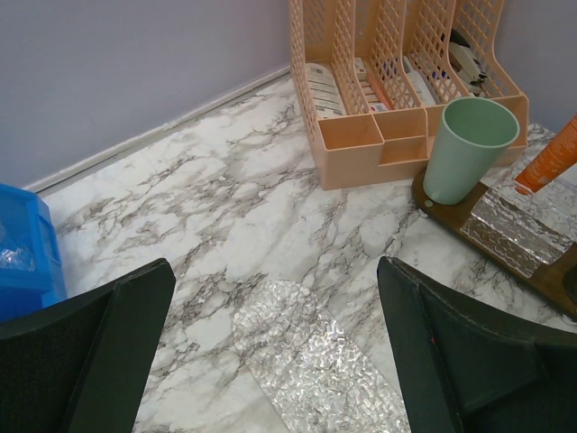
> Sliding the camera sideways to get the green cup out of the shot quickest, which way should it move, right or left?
left
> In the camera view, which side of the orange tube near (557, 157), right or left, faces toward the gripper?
left
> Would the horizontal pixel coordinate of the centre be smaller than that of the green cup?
yes
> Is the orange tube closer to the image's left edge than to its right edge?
no
